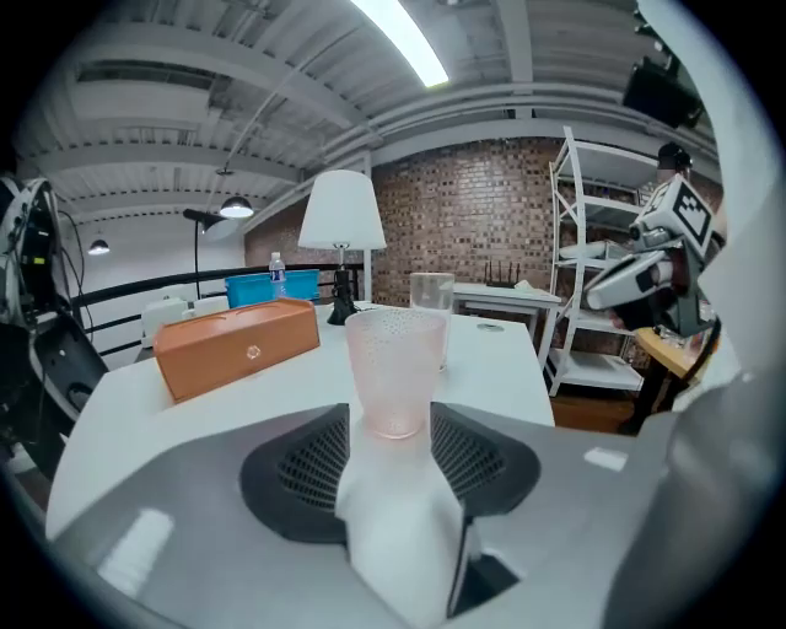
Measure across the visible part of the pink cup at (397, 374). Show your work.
True span ≈ 6.3 cm
Opposite edges: (354, 374), (437, 374)
Apparent span = 437 - 354 = 83 px
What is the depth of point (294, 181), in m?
2.89
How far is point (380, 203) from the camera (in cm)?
229.3
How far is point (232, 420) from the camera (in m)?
0.14
